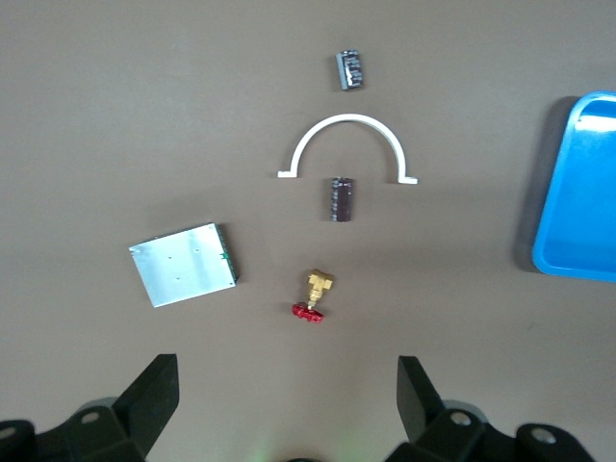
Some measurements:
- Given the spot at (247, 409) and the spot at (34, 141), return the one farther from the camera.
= spot at (247, 409)
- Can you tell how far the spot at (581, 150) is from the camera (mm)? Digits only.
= 544
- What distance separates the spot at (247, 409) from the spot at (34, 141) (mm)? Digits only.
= 536
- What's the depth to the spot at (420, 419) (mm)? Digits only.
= 118
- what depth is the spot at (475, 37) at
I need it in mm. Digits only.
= 511
